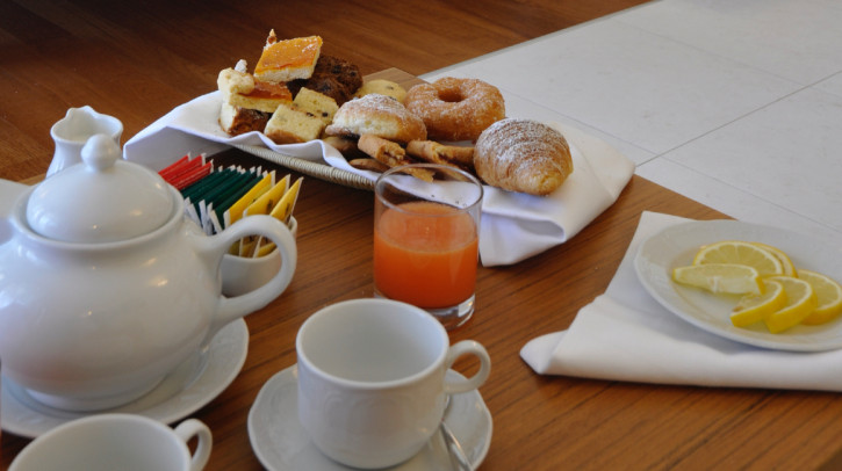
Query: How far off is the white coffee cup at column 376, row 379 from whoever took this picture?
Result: Roughly 720 millimetres.
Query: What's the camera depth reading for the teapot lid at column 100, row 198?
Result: Roughly 682 millimetres.
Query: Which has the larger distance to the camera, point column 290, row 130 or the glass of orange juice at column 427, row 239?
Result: point column 290, row 130
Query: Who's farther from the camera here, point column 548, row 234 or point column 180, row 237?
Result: Point column 548, row 234, by depth.
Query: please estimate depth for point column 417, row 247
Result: I'd estimate 804 millimetres.
